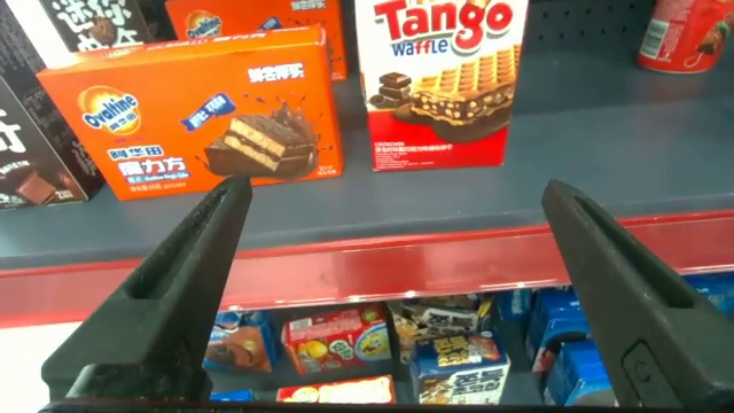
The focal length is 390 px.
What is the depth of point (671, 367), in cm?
7.2
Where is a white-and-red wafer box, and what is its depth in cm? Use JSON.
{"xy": [442, 79], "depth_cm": 24.5}
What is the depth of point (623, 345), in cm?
8.7
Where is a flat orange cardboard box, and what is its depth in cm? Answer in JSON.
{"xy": [196, 115], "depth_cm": 25.4}
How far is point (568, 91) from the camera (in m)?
0.377
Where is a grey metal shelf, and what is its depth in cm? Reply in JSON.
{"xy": [482, 188], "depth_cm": 26.8}
